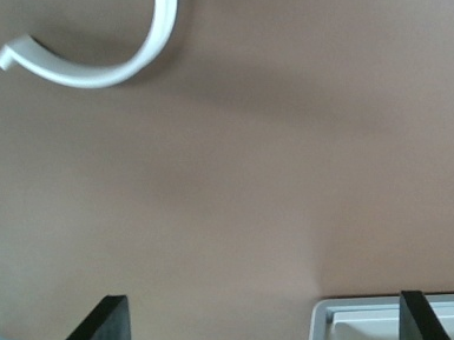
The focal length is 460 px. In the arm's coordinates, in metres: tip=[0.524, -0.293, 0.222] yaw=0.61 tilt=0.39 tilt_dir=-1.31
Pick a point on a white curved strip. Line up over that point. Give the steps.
White curved strip: at (24, 52)
Where the gripper would land: (319, 86)
Error right in the image ≈ -0.238 m
Error up in the image ≈ 0.029 m
Image right, in the arm's axes = (cos(yaw), sin(yaw)) = (cos(0.61), sin(0.61)) = (0.820, 0.573)
Image up, in the arm's axes = (-sin(yaw), cos(yaw)) = (-0.573, 0.820)
Move = error right * image right + error up * image up = -0.238 * (0.820, 0.573) + 0.029 * (-0.573, 0.820) = (-0.212, -0.113) m
New position = tip + move = (0.524, -0.293) + (-0.212, -0.113) = (0.312, -0.406) m
Length of the move = sqrt((-0.212)^2 + (-0.113)^2) = 0.240 m
Already lined up (within 0.02 m)? 0.240 >= 0.02, so no
